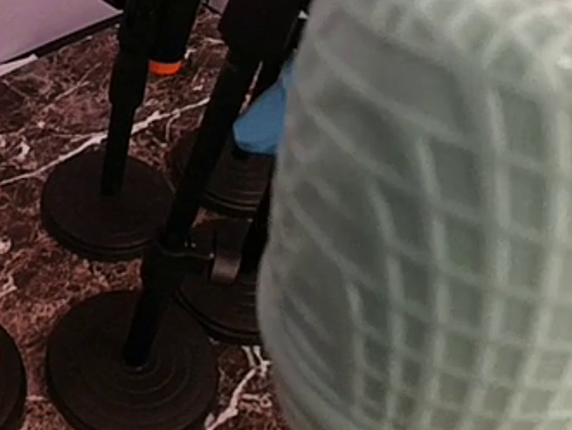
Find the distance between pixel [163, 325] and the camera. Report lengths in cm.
38.6 centimetres
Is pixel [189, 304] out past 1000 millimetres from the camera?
no
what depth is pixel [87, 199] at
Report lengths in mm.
445 millimetres
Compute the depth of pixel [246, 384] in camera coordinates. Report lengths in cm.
39.9 centimetres
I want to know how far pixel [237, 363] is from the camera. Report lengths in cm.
40.9 centimetres
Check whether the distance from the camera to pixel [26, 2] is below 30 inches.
yes
